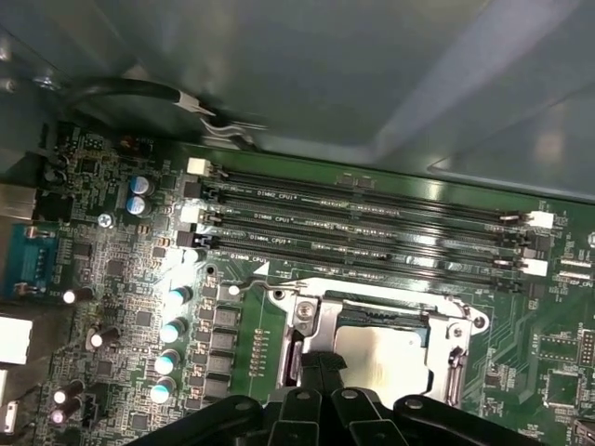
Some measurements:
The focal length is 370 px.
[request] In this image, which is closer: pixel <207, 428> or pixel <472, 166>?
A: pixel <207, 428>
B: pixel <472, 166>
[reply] A
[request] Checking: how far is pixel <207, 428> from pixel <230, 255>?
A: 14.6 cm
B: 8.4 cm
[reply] B
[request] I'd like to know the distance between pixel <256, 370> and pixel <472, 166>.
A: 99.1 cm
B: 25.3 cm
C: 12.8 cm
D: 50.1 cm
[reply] C
